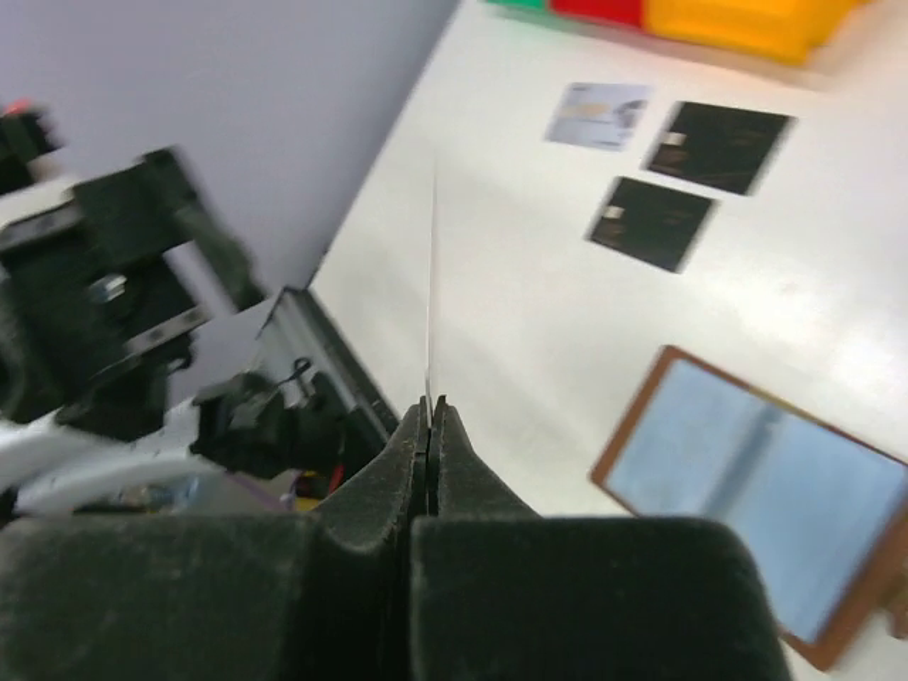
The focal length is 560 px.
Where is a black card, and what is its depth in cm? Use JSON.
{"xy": [717, 148], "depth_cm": 36.5}
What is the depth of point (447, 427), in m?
0.123
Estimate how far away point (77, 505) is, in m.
0.511
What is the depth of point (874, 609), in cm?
24.9
